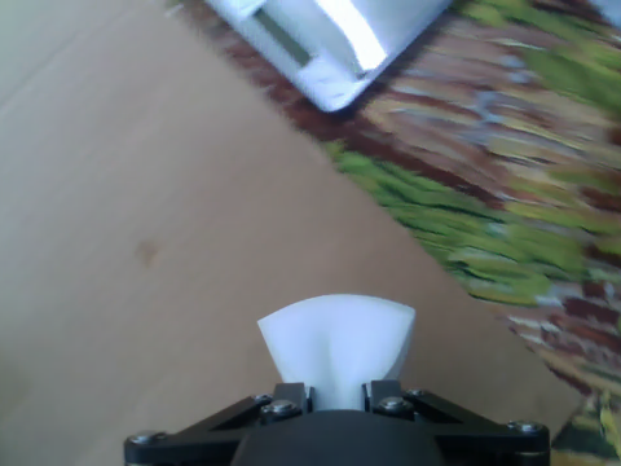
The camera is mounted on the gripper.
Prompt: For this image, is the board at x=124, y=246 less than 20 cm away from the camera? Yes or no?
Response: No

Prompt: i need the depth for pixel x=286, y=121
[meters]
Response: The camera is 0.333 m from pixel x=286, y=121.

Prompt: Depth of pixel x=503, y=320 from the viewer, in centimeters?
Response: The camera is 33.2 cm from pixel x=503, y=320.

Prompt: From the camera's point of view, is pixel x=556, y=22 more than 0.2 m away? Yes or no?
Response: Yes

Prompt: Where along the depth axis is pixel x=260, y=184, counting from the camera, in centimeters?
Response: Pixel x=260, y=184 sits about 33.0 cm away.

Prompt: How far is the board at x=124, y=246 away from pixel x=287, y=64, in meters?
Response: I get 0.136 m.

